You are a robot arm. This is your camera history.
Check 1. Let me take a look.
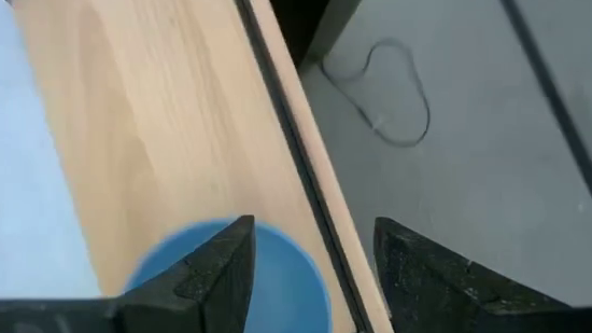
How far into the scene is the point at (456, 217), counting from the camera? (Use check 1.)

Approximately 1.27 meters

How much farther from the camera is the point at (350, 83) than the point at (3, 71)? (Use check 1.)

Approximately 0.94 meters

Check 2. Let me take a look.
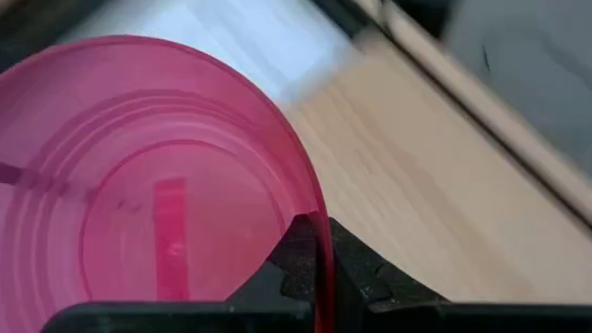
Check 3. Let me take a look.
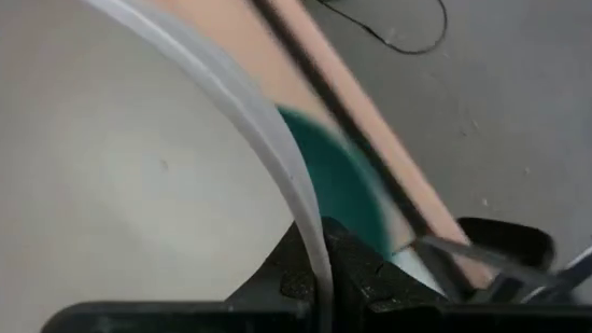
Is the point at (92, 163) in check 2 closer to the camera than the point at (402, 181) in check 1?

Yep

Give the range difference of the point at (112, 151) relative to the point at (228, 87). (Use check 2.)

Approximately 0.02 meters

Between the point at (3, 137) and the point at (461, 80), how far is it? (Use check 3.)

Approximately 1.26 meters

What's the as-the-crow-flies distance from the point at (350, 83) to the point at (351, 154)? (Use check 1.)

Approximately 0.26 meters

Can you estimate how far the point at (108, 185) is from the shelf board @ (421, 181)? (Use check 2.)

Approximately 0.17 meters

